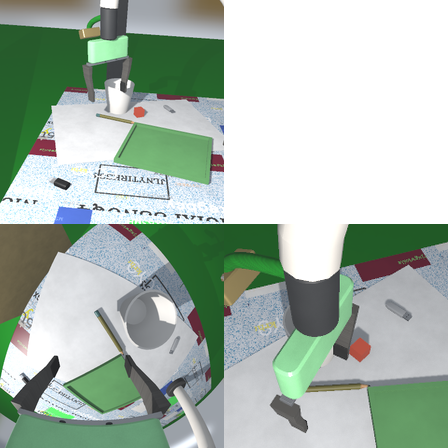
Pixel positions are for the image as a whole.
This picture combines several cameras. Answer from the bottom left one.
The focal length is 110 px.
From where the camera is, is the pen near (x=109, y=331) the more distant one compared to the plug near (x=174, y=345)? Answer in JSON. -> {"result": false}
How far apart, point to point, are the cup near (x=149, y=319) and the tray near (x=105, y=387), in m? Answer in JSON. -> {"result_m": 0.221}
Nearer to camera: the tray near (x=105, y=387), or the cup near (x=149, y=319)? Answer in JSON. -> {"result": "cup"}
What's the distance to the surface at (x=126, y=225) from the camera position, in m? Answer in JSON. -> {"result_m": 0.151}
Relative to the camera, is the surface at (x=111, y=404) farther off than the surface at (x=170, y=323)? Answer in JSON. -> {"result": true}
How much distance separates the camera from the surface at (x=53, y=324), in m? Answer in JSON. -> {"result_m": 0.210}
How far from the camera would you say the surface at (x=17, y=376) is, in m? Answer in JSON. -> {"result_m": 0.249}
